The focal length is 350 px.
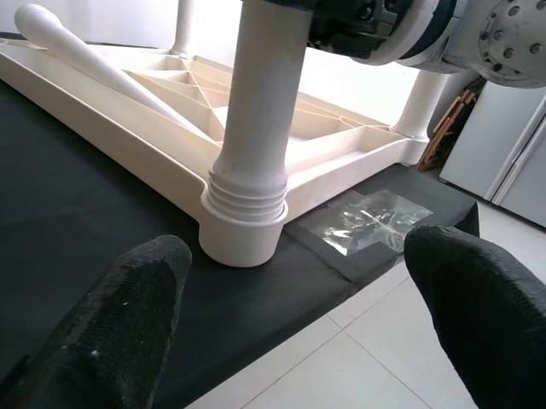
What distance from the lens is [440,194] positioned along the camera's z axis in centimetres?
39.6

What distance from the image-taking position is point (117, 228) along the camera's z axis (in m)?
0.21

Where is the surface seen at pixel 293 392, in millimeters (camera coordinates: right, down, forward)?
(38, 440, 819)

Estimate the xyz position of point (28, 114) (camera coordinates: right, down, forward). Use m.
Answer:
(-0.228, -0.083, 0.320)

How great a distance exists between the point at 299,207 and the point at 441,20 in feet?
0.49

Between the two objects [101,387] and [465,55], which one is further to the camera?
[465,55]

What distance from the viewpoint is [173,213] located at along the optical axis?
0.24 m

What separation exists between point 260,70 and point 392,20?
0.06 metres

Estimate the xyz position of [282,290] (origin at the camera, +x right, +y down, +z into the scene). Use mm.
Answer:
(4, 49, 203)

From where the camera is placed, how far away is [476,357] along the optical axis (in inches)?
2.77

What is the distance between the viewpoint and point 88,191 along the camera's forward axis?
0.24 meters

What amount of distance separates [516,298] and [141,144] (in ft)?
0.78

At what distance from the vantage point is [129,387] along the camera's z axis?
61mm

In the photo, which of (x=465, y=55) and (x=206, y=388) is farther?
(x=465, y=55)

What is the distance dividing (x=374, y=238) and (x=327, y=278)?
7.6 cm

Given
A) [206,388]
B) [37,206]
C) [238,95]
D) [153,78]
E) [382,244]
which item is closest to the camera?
[206,388]

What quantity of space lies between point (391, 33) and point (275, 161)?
0.272 ft

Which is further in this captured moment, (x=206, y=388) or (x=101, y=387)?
(x=206, y=388)

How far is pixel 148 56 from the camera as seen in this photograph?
53.3cm

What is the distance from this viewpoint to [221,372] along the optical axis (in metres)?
0.15

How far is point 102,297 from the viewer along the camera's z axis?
2.53 inches

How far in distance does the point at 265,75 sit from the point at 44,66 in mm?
336

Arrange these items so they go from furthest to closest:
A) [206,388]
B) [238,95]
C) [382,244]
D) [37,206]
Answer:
[382,244]
[37,206]
[238,95]
[206,388]
